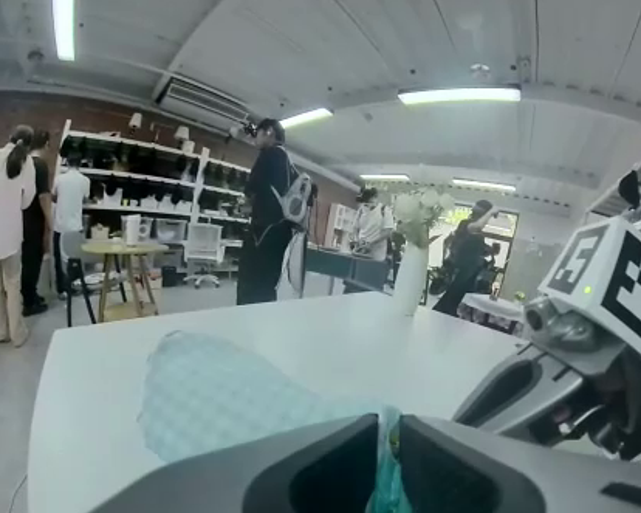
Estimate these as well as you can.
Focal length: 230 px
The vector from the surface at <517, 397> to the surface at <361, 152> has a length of 5329 mm.
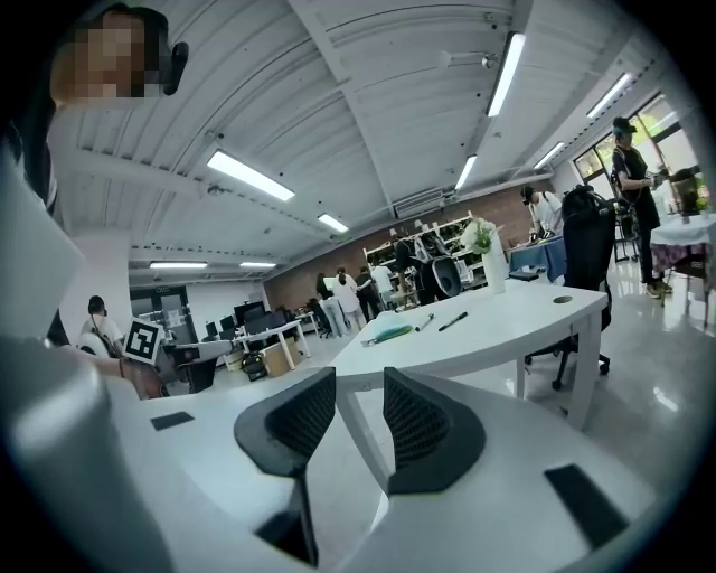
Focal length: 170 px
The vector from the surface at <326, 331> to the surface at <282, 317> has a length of 1714 mm.
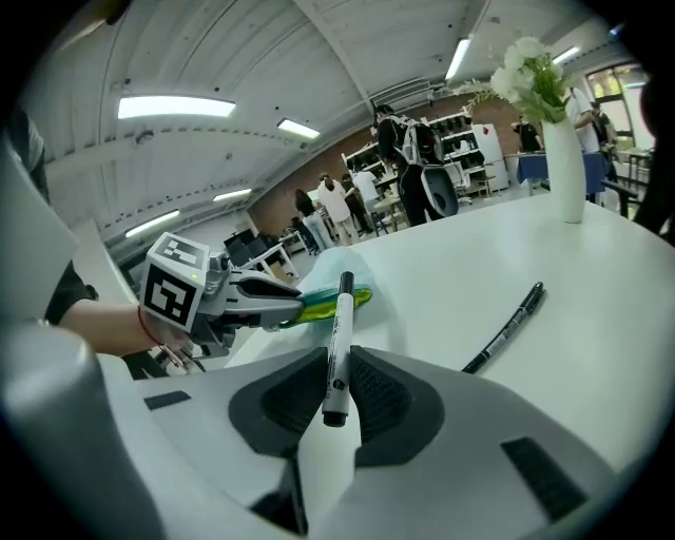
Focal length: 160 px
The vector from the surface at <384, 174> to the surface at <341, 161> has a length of 1360 mm.
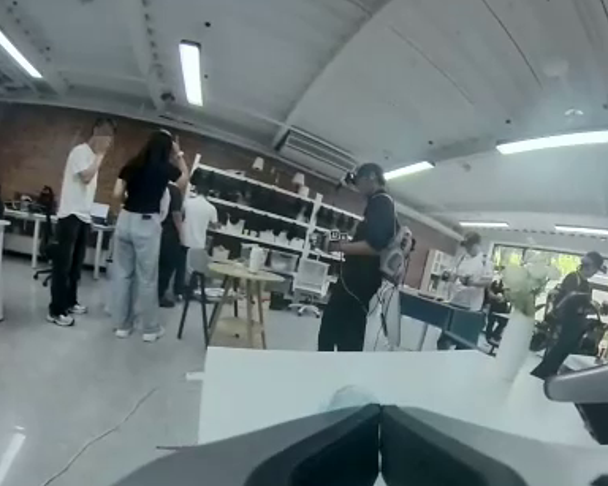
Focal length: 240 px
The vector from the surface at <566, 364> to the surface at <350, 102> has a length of 3662 mm.
